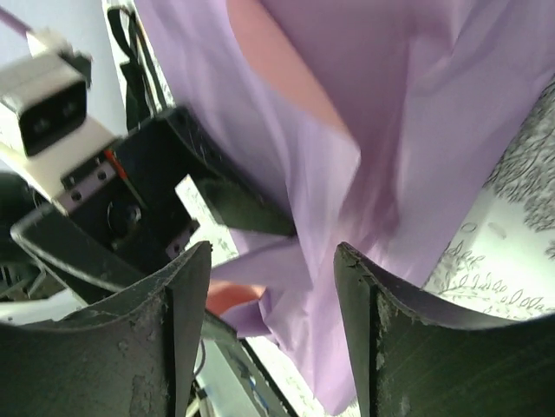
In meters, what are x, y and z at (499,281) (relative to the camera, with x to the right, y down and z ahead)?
(0.099, 0.031, 0.148)

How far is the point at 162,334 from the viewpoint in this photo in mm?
84

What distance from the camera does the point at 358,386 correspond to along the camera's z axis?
10.8 cm

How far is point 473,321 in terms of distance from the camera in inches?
2.51

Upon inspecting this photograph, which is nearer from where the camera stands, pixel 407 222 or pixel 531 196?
pixel 531 196

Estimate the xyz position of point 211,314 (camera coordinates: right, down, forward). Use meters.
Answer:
(-0.035, 0.057, 0.184)

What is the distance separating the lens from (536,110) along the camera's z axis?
118 millimetres

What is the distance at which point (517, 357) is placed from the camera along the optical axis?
0.042m

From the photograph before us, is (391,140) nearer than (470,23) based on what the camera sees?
No

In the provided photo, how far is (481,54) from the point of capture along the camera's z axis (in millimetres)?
124

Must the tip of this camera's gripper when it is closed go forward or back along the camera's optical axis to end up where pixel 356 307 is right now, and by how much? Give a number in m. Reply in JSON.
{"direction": "back", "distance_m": 0.042}

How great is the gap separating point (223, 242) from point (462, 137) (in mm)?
344

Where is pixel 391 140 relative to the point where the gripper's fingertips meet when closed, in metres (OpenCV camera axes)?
(0.059, -0.052, 0.019)

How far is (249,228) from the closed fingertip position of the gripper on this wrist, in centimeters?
10.9

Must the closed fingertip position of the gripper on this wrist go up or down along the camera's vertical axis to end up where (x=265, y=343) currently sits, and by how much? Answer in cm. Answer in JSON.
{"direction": "down", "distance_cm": 15.1}

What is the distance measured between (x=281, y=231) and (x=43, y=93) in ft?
0.509

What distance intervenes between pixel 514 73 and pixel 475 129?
0.023m

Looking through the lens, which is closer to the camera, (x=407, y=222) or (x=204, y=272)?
(x=204, y=272)

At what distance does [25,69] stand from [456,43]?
0.630ft

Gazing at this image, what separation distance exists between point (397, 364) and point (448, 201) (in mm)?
104

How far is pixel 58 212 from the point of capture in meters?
0.172

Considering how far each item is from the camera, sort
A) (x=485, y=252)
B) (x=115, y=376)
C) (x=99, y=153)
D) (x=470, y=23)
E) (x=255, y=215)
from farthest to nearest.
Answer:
(x=255, y=215)
(x=99, y=153)
(x=485, y=252)
(x=470, y=23)
(x=115, y=376)

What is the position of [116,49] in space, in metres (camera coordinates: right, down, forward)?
(-0.287, -0.289, 0.606)

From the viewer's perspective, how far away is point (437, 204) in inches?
6.30

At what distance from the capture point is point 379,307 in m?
0.085

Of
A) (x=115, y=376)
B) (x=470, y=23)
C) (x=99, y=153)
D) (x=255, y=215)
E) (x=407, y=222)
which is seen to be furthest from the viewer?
(x=255, y=215)
